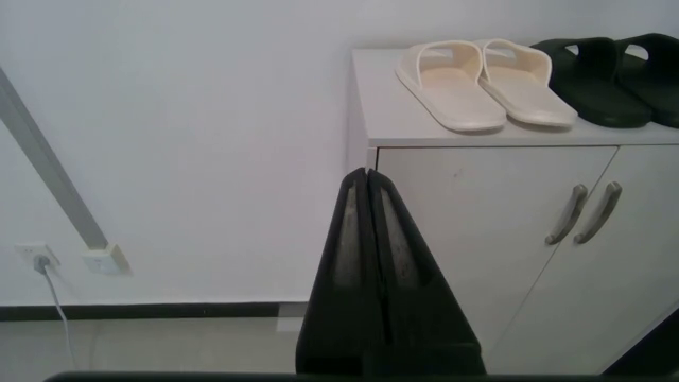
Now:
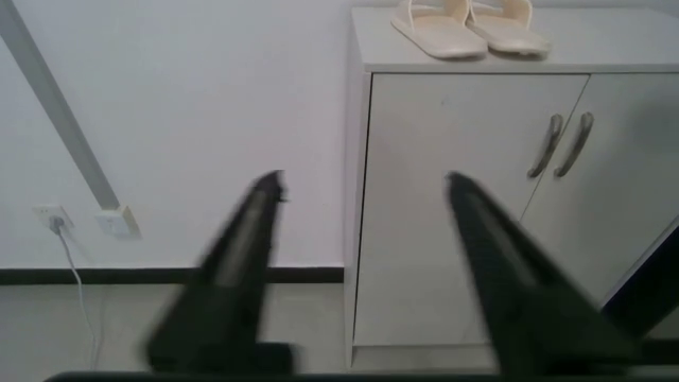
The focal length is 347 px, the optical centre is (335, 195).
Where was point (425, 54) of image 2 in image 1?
[438, 124]
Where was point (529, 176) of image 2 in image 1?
[548, 243]
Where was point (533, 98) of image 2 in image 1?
[555, 169]
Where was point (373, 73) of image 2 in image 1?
[379, 148]
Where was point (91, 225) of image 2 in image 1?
[78, 263]
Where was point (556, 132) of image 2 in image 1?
[579, 201]
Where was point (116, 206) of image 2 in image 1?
[104, 245]
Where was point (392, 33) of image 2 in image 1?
[398, 90]
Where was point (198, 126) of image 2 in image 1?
[190, 167]
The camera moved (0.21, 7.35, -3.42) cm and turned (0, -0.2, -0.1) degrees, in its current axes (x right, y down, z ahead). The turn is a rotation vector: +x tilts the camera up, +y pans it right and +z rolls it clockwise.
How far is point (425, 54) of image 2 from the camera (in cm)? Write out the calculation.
Match in image 1: (438, 124)
Lens distortion: small
Corrected for the turn = (438, 124) rotated by (0, 0.2, 0.1) degrees = (439, 124)
Disparity in y = 124 - 54 = 70 px
Pixels from centre = 124 - 195 = -71 px
Depth = (focal length × move down - pixels from centre × move ahead) / disparity = (347 × 7.35 - (-71) × (-3.42)) / 70 = (2550.45 - 242.82) / 70 = 2307.63 / 70 = 33.0 cm
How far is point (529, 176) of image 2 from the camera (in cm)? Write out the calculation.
Match in image 1: (548, 243)
Lens distortion: small
Corrected for the turn = (548, 243) rotated by (0, 0.2, 0.1) degrees = (550, 243)
Disparity in y = 243 - 176 = 67 px
Pixels from centre = 243 - 195 = 48 px
Depth = (focal length × move down - pixels from centre × move ahead) / disparity = (347 × 7.35 - 48 × (-3.42)) / 67 = (2550.45 - (-164.16)) / 67 = 2714.61 / 67 = 40.5 cm
